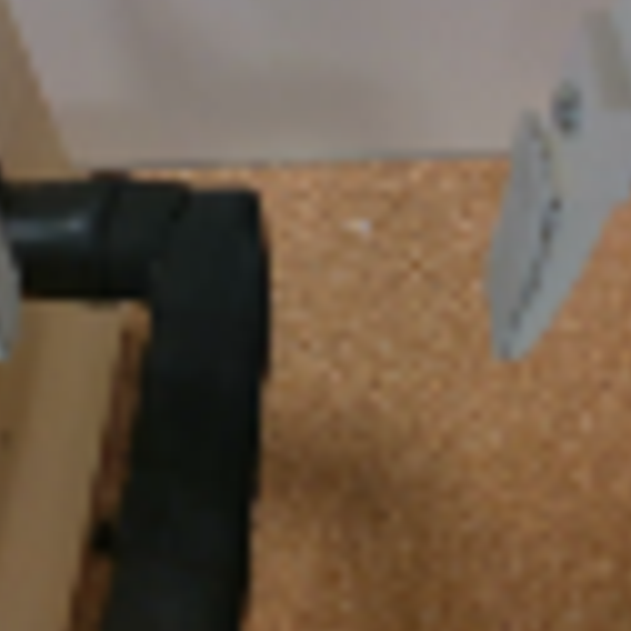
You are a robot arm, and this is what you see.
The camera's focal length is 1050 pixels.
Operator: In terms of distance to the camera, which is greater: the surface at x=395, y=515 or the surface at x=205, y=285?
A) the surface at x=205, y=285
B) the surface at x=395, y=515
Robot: B
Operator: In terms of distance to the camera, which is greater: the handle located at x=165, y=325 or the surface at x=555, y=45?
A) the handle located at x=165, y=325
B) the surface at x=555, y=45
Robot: B
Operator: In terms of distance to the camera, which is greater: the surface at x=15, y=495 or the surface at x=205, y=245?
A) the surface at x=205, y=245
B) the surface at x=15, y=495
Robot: B
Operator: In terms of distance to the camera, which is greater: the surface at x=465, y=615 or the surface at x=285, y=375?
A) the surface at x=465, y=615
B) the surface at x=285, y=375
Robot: B
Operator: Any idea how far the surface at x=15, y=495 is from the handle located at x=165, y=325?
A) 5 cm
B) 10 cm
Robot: B
